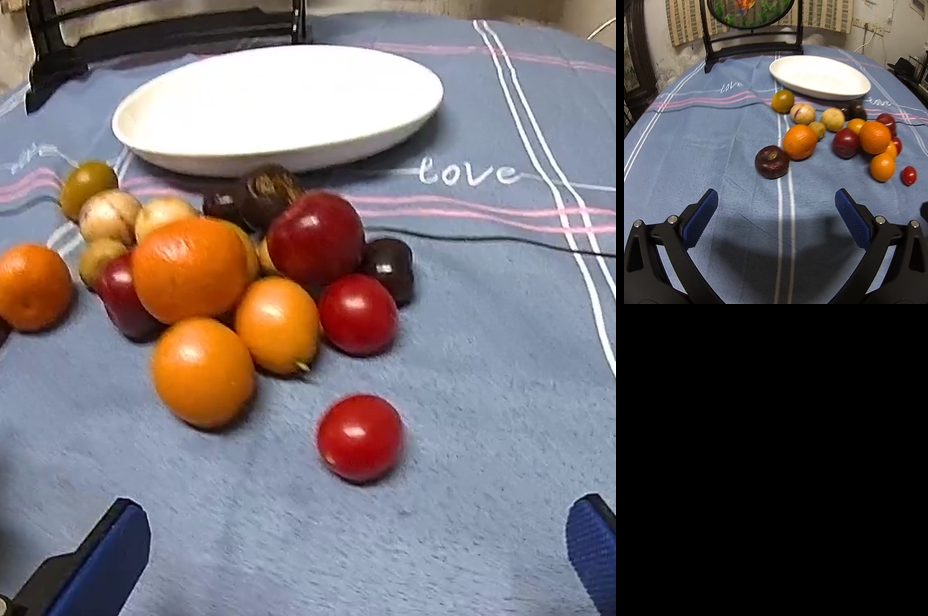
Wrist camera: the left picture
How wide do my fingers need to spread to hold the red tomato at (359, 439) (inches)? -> 1.2 inches or so.
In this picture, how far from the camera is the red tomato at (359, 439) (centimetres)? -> Approximately 16.0 centimetres.
